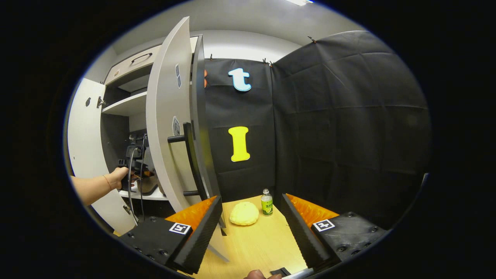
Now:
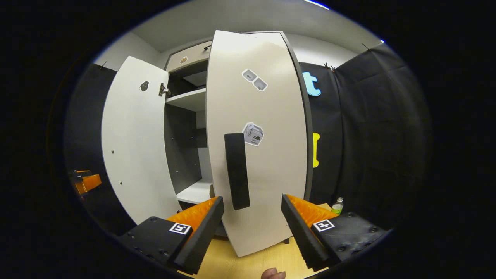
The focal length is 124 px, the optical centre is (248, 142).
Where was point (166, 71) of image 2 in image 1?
[104, 85]
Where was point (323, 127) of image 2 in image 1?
[252, 120]
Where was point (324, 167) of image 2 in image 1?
[259, 160]
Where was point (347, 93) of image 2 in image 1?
[280, 87]
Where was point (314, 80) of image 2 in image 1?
[246, 75]
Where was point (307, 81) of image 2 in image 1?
[238, 77]
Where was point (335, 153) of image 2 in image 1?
[268, 145]
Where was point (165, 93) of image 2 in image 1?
[101, 104]
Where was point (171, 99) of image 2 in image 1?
[107, 108]
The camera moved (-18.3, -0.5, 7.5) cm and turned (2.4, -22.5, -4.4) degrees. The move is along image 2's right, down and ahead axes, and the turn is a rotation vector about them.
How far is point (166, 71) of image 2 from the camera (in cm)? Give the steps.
Same point in image 1: (104, 85)
Lens distortion: too large to triangulate
Depth ~ 34.0 cm
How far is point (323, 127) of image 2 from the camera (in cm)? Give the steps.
Same point in image 1: (252, 120)
Lens distortion: too large to triangulate
Depth ~ 93.5 cm
